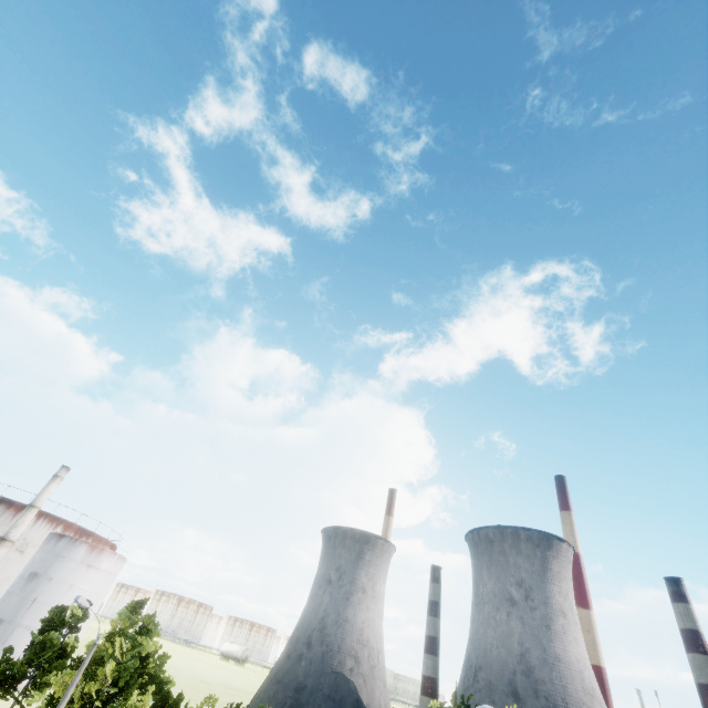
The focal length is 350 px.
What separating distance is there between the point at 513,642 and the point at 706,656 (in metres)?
30.9

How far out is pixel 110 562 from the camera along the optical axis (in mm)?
58625

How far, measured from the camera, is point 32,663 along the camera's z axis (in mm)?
28922

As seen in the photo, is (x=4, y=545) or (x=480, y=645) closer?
(x=4, y=545)

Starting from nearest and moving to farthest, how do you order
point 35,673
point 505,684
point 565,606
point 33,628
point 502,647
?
point 35,673 < point 33,628 < point 505,684 < point 502,647 < point 565,606

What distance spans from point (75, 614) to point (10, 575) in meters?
67.3

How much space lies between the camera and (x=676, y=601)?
67062 millimetres

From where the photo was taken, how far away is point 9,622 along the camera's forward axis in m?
49.5

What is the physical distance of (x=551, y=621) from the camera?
7000 cm

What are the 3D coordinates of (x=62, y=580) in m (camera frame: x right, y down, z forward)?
(-44.16, 34.27, 53.62)

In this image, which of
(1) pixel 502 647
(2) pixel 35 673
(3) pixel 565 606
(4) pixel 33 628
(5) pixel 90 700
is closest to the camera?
(5) pixel 90 700

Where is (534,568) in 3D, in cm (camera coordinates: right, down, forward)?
(3905, 4622, 7644)

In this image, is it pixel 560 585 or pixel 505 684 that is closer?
pixel 505 684

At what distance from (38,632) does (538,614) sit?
80.7 metres

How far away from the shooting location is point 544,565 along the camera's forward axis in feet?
252

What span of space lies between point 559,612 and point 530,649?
10.2m

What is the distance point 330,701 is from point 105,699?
78.3 meters

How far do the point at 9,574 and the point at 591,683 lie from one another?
11652cm

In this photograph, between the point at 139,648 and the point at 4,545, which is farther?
the point at 4,545

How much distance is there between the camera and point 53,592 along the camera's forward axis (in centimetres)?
5256

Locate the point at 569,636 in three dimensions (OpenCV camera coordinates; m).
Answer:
(41.98, 55.14, 69.06)

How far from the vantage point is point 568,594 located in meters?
75.2

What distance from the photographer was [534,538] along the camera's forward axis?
7969 centimetres
